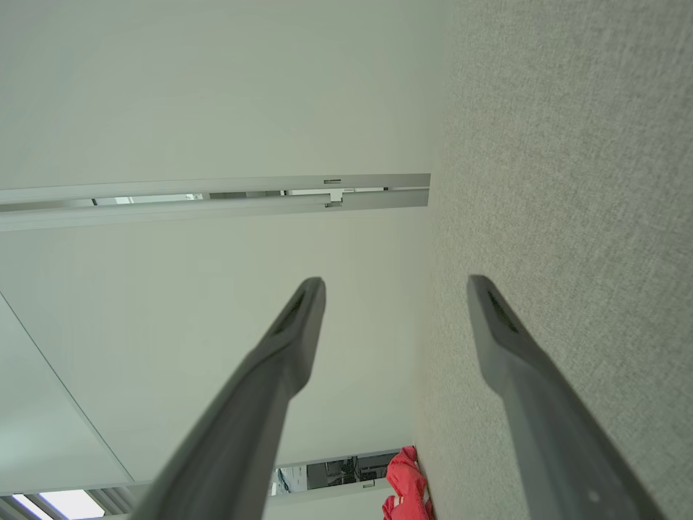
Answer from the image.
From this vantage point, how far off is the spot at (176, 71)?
639 millimeters
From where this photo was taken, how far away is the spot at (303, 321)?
92 millimeters
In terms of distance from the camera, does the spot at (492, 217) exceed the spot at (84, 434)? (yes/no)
no
